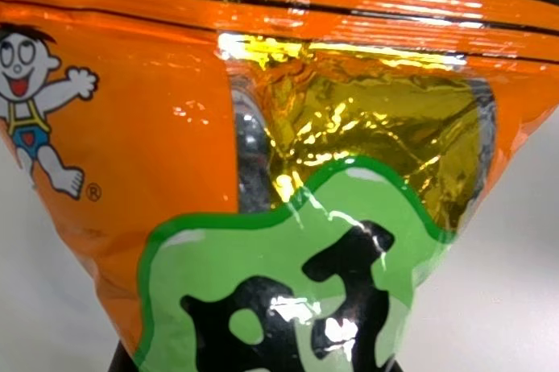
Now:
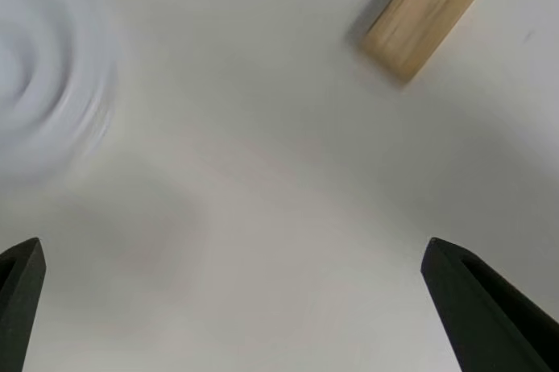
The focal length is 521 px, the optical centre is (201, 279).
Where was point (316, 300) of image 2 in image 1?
[469, 352]
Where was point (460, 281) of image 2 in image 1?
on the gripper
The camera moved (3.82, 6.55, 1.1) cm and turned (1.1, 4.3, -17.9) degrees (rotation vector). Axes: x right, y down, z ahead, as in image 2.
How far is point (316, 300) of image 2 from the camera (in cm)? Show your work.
Match in image 1: (469, 352)
Lens distortion: small
With the camera's turn undone = (469, 352) rotated by (-1.1, -4.3, 17.9) degrees = (388, 430)
Shift in y = 430 - 300 = 130 px
Pixels from centre = 430 - 279 = 151 px
Depth = (focal length * move down - pixels from centre * move ahead) / shift = (521 * 6.55 - 151 * 1.1) / 130 = (3412.55 - 166.1) / 130 = 3246.45 / 130 = 25.0 cm
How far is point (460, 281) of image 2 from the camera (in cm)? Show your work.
Match in image 1: it moves with the camera, so can't triangulate
Estimated depth: about 10.8 cm
